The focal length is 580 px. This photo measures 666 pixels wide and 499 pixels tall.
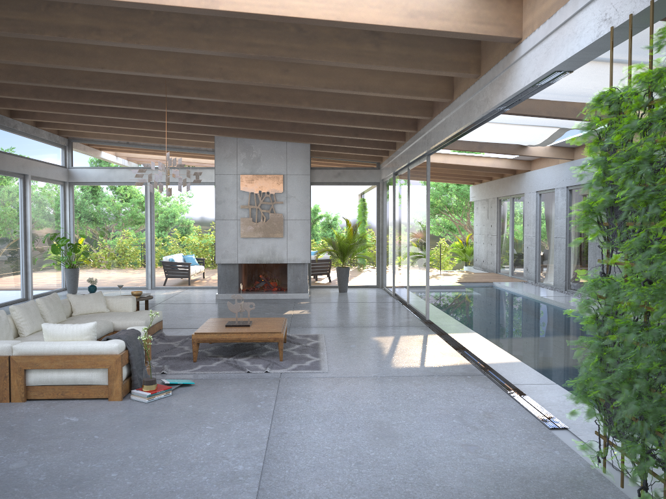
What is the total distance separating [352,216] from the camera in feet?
48.0

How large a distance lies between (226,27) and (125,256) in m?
9.82

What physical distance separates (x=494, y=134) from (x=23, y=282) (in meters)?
10.4

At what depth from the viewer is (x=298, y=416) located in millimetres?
4769

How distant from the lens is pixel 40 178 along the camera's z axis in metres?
13.0

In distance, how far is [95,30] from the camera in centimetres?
582

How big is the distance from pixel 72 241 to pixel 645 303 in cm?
1397

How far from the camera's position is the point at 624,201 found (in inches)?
129

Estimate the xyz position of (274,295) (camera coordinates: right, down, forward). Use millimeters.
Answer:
(-1274, 1007, 12489)

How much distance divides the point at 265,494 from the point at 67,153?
1306 centimetres

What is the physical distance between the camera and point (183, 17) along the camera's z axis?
5.85 metres

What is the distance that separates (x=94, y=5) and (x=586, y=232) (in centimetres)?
514

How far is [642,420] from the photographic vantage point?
122 inches

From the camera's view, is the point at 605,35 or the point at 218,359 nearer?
the point at 605,35

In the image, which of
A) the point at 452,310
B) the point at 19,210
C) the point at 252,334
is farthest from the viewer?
the point at 19,210

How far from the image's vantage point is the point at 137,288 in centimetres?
1445

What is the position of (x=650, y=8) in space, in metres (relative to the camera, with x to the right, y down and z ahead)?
(1.66, -1.26, 3.02)

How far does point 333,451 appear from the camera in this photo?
4.03 m

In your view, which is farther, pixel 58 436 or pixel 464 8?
pixel 464 8

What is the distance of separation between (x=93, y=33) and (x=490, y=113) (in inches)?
162

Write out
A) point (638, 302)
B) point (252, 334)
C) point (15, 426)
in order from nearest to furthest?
point (638, 302) < point (15, 426) < point (252, 334)

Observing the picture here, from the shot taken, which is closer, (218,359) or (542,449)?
(542,449)

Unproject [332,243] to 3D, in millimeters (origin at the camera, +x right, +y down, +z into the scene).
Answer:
(-8, -135, 14061)
